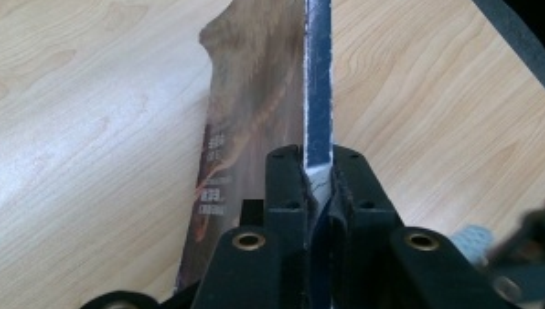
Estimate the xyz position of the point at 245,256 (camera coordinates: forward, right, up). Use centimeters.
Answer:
(6.7, -0.5, -1.7)

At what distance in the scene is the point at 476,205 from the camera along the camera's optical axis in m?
0.356

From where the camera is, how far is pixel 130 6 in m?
0.316

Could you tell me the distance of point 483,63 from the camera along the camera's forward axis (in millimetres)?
402

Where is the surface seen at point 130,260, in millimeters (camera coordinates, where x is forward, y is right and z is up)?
(270, -97, -73)

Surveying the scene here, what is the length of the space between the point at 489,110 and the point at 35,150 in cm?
39.6

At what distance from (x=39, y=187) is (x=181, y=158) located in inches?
3.83

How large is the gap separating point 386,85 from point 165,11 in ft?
0.668

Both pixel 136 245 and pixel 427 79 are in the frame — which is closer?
pixel 136 245

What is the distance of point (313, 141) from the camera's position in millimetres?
90

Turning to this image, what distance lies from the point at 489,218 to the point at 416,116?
0.371ft

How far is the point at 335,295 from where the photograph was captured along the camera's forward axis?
3.29 inches

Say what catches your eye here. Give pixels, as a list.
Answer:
- board (315,46)

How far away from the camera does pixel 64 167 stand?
273mm

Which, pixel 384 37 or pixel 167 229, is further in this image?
pixel 384 37

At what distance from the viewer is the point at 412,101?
0.366 metres

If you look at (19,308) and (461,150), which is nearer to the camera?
(19,308)

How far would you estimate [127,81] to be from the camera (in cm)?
30.0
